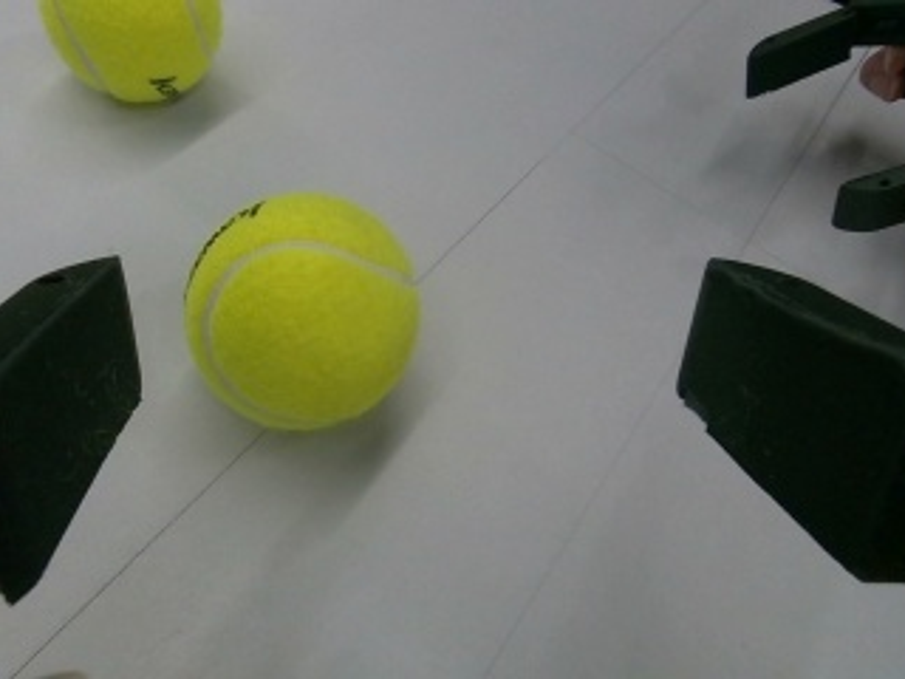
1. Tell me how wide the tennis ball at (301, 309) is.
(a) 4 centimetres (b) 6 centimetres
(b) 6 centimetres
